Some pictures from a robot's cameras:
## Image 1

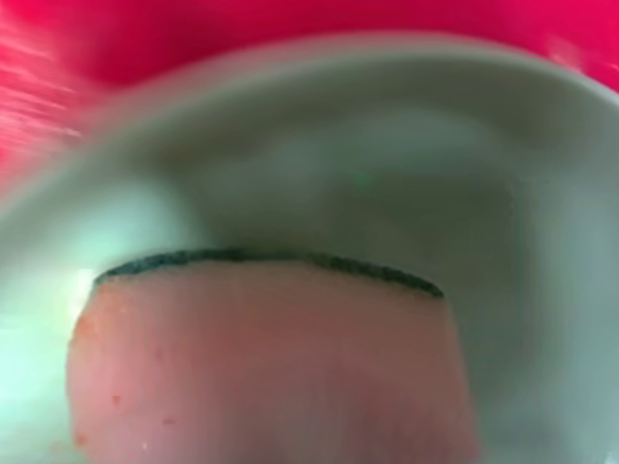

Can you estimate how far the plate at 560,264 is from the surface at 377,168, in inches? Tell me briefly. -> About 2.0 inches apart.
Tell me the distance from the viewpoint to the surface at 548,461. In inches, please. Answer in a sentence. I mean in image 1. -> It's roughly 5.5 inches from the lens.
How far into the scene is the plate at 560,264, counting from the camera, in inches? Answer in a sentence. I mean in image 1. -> I'd say 4.9 inches.
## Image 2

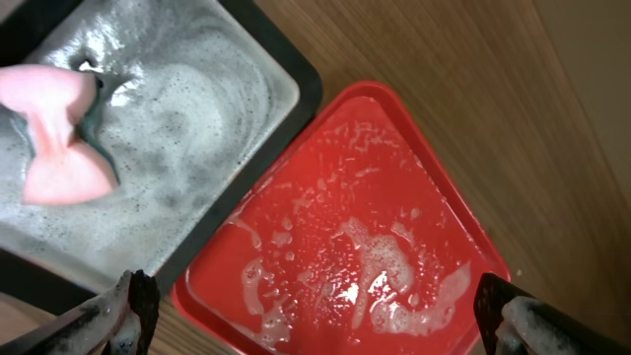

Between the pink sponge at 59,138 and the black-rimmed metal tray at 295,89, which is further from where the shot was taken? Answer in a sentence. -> That would be the black-rimmed metal tray.
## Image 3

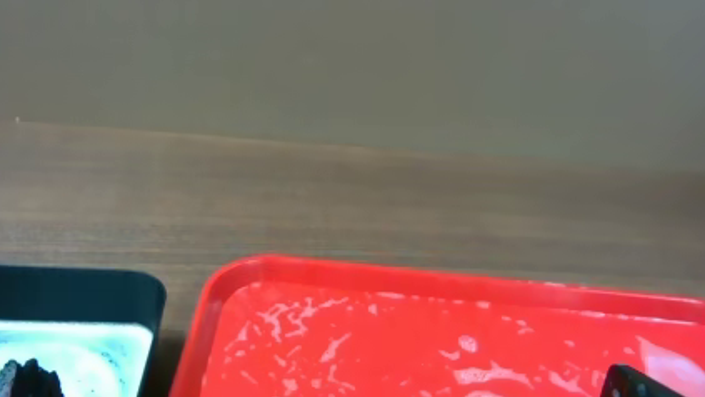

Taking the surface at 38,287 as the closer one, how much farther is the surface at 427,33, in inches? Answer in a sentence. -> Depth difference is 10.2 inches.
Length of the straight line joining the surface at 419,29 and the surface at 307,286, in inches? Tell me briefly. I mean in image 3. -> Looks like 12.2 inches.
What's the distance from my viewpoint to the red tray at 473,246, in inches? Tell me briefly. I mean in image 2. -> 17.4 inches, roughly.
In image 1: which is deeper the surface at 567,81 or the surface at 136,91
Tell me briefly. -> The surface at 567,81.
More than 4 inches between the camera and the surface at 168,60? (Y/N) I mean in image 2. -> Y
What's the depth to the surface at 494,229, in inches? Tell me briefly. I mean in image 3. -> 19.7 inches from the camera.
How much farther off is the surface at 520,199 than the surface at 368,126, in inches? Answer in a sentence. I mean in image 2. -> I'd say 4.9 inches.
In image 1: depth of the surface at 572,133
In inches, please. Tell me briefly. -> Estimated at 4.5 inches.
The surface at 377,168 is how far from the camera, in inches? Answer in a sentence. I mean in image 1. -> Its depth is about 3.9 inches.
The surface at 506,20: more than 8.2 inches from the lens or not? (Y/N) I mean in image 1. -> N
